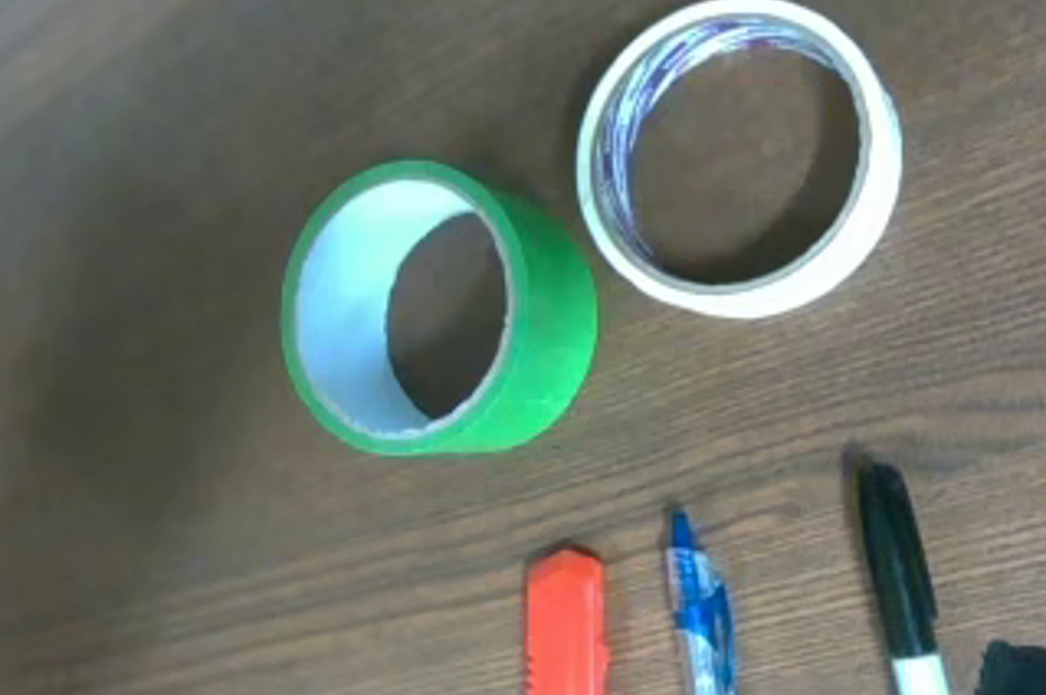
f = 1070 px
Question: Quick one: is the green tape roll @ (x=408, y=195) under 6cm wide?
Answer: no

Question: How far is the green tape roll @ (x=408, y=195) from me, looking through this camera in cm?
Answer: about 34.0cm

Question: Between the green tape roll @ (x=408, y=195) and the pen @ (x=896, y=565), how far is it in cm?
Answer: about 17.9cm

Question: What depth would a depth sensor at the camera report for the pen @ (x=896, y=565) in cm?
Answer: about 28.3cm

